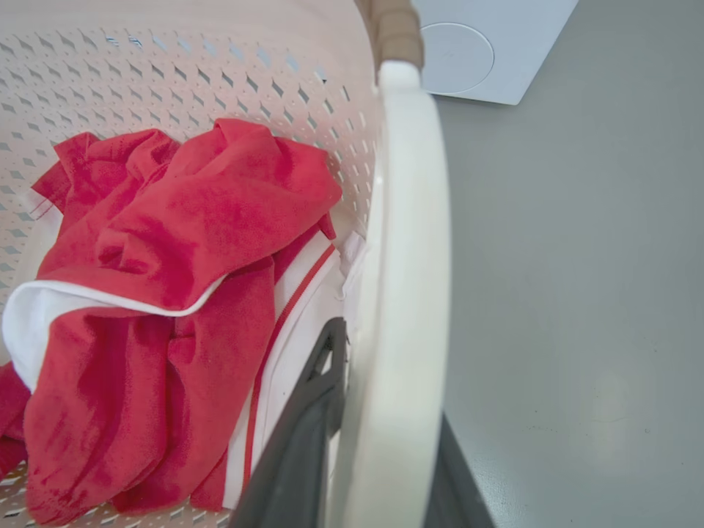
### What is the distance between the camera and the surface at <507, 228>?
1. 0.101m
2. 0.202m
2

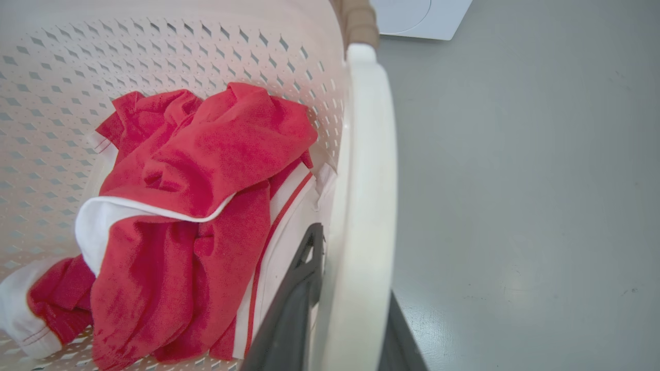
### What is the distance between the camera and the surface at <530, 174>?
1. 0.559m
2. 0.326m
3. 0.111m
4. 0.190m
4

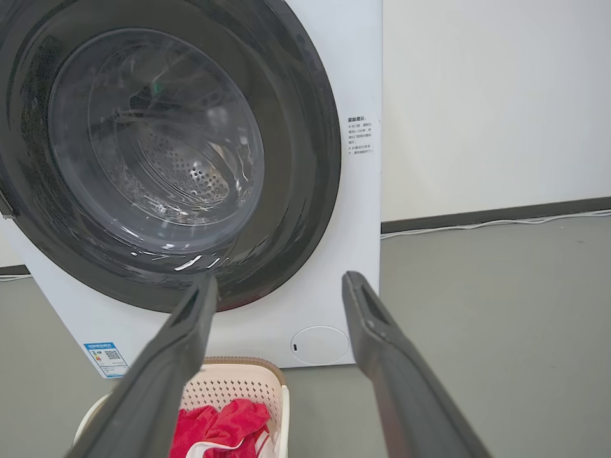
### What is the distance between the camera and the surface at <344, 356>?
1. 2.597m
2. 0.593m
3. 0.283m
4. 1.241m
2

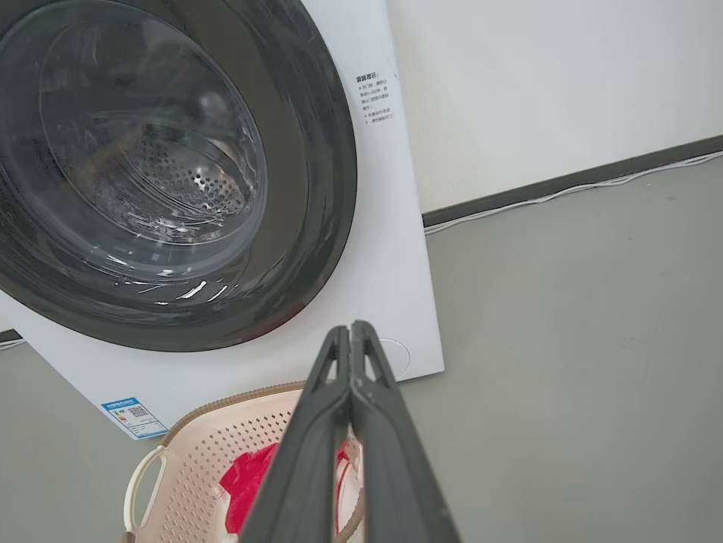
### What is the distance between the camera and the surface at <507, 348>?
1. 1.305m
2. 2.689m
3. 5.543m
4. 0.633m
4

